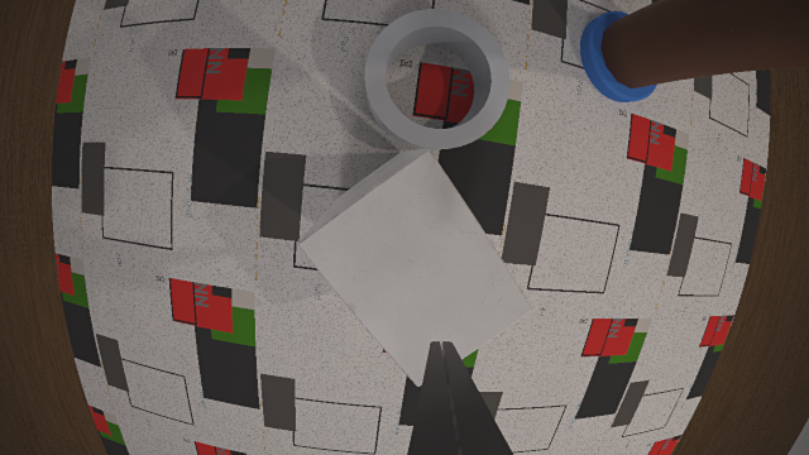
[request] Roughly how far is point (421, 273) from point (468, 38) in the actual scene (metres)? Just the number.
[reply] 0.184
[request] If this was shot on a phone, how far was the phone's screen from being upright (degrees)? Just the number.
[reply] 78
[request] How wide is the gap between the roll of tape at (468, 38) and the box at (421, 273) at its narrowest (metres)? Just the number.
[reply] 0.007
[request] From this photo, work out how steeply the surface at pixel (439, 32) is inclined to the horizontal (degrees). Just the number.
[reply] 89
